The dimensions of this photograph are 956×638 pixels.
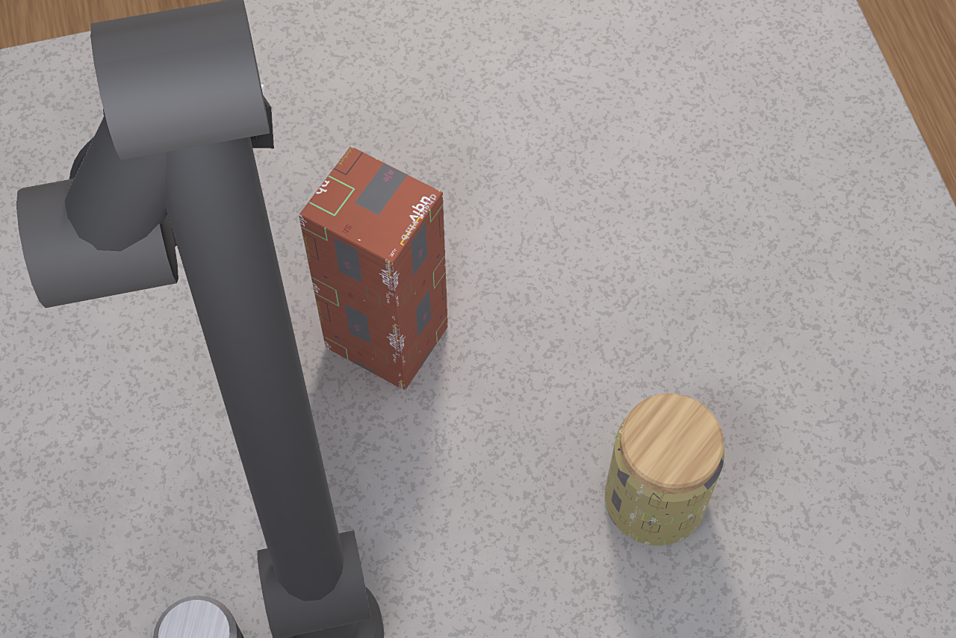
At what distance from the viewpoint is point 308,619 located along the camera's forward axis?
0.95 metres

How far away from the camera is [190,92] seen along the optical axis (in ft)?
2.00

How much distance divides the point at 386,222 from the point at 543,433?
0.24 m

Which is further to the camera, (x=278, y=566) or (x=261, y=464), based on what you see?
(x=278, y=566)

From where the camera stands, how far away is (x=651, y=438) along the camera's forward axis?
102.6 centimetres

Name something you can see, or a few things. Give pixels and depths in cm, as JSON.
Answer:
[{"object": "box", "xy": [377, 266], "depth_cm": 100.8}]

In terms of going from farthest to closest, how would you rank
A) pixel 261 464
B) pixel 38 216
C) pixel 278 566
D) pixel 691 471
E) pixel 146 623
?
pixel 146 623 → pixel 691 471 → pixel 278 566 → pixel 261 464 → pixel 38 216

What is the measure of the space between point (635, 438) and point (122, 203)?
18.36 inches

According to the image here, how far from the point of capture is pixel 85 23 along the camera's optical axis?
2453mm

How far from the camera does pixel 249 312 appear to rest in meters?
0.72

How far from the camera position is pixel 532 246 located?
1.23m

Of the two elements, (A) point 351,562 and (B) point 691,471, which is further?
(B) point 691,471

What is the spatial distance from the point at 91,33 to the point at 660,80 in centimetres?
77.2

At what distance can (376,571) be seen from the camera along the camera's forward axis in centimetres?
110.4

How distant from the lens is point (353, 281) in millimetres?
1050

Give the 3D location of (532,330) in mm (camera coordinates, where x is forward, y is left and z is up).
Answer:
(1196, -43, -9)

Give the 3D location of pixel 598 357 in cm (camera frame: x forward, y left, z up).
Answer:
(118.5, -9.5, -3.0)

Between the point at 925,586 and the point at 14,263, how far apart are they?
2.484ft
